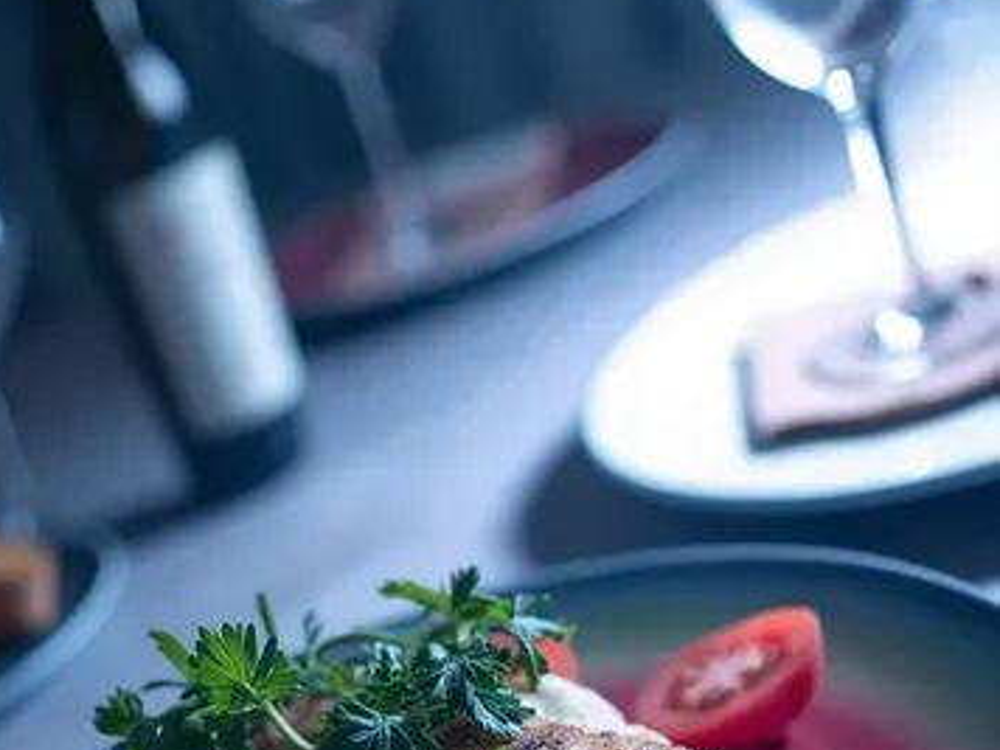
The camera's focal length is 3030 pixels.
Which is closer to the camera if you compare point x=206, y=675 and the dark serving plate at x=478, y=214?
Point x=206, y=675.
So how far away from us is point x=610, y=245 in this picture?
124 centimetres.
Point x=167, y=110 is how far from the camera?
115 centimetres.
Report the depth value at point x=931, y=678.
77 centimetres.
What distance separates the dark serving plate at x=478, y=214 from point x=610, y=245?
12 centimetres.
